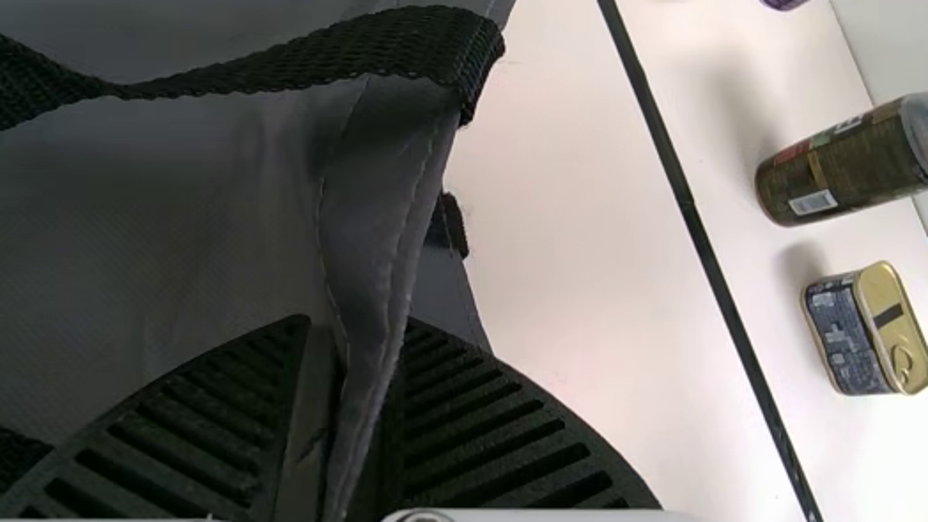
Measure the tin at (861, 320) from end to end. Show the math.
True size ≈ 9.5 cm
Edge pixels: (843, 274), (890, 391)
Apparent size = √((890 − 843)² + (391 − 274)²) = 126 px
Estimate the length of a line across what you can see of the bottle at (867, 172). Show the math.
True size ≈ 6.3 cm
Edge pixels: (852, 119), (876, 202)
Apparent size = √((876 − 852)² + (202 − 119)²) = 86 px
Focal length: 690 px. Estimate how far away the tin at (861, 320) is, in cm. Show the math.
Distance = focal length × true size / apparent size = 690 × 9.5 / 126 = 52.0 cm
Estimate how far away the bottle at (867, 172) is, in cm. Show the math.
Distance = focal length × true size / apparent size = 690 × 6.3 / 86 = 50.5 cm
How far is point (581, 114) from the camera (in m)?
0.499
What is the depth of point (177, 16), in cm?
28.6
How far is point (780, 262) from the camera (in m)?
0.562
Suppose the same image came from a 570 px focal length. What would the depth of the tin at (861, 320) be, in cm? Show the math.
Distance = focal length × true size / apparent size = 570 × 9.5 / 126 = 43.0 cm
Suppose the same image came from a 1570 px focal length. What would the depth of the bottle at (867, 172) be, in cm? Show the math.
Distance = focal length × true size / apparent size = 1570 × 6.3 / 86 = 115.0 cm
